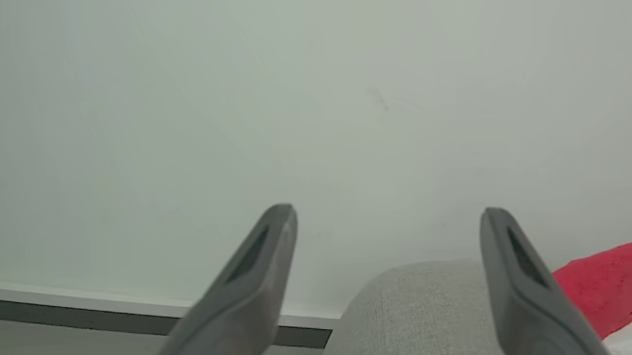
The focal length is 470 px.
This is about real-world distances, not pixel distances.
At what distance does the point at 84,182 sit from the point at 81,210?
45 millimetres

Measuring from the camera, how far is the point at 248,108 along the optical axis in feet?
2.073

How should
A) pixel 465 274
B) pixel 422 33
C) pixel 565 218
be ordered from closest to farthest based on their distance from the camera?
pixel 465 274 → pixel 422 33 → pixel 565 218

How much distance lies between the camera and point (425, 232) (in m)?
0.691

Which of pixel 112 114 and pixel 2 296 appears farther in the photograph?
pixel 2 296

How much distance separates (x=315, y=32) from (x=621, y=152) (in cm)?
46.3

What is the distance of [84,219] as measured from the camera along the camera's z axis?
712mm

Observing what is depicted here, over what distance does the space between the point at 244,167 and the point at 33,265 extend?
35.5 centimetres

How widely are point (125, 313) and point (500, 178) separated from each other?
0.602m

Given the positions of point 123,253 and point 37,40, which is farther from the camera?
point 123,253

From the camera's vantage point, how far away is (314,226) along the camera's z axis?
27.47 inches

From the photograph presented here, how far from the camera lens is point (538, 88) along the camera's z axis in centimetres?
59.2

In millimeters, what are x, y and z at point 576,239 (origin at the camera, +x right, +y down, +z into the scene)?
(408, 97, 681)

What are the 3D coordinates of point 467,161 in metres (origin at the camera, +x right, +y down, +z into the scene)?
(0.213, -0.023, 0.642)

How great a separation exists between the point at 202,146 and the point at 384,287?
34.2cm

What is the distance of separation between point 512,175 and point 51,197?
25.40 inches

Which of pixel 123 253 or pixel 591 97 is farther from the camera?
pixel 123 253

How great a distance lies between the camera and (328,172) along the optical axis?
2.170 feet

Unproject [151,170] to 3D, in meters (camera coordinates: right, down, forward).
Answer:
(-0.220, -0.009, 0.675)

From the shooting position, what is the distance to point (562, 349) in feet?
0.222

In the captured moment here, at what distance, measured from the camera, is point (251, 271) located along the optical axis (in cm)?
9.0

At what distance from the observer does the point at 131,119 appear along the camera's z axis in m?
0.647

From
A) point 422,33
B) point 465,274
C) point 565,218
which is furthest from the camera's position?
point 565,218
